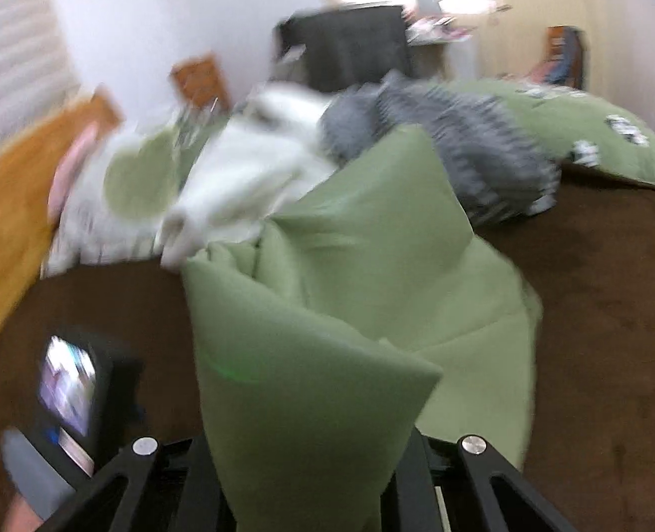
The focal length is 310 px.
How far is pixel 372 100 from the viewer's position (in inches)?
22.17

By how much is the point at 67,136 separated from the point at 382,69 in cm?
132.3

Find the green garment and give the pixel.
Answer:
[316, 348]

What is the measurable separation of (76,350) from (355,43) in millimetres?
1278

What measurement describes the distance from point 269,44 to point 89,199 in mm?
1674

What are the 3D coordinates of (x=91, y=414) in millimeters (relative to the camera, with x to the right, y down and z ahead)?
(-131, 82, 119)

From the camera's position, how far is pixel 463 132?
0.430m

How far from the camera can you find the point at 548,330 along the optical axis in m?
0.309

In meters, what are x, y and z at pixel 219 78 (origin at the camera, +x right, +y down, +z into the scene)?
(-0.755, -1.376, 1.841)

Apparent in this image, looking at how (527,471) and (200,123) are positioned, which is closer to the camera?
(527,471)

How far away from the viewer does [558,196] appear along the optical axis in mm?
479

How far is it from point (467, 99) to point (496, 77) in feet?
5.284

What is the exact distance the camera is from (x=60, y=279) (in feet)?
2.295

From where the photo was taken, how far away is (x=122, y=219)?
63.6cm

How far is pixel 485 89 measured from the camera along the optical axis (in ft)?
1.991

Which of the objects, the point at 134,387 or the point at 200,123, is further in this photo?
the point at 200,123

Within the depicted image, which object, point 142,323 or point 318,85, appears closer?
point 142,323

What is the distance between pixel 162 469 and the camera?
0.060 meters
